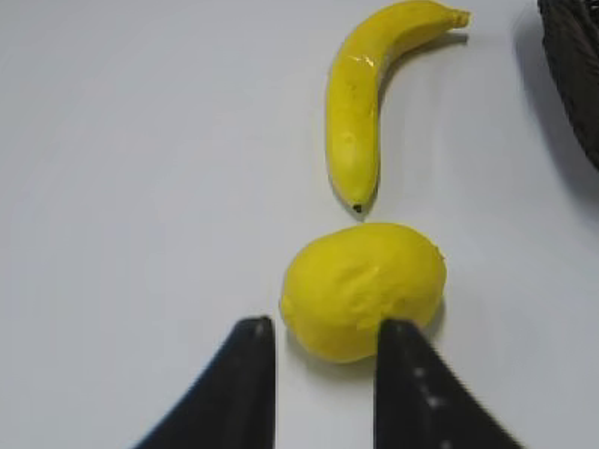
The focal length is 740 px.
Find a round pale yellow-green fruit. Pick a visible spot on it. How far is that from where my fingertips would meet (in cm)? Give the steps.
Where the fingertips would meet: pixel (326, 377), depth: about 12.0 cm
Round pale yellow-green fruit: pixel (364, 291), depth: about 34.9 cm
Ahead = object depth - fingertip depth = 34.9 - 12.0 = 22.9 cm
Right of the fingertips: about 2.2 cm
Down from the fingertips: about 2.1 cm
Straight-line distance = sqrt(ahead^2 + right^2 + down^2) = sqrt(22.9^2 + 2.2^2 + 2.1^2) = 23.1 cm
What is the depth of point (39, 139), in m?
0.49
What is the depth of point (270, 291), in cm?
41.0
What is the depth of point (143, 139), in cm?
49.0
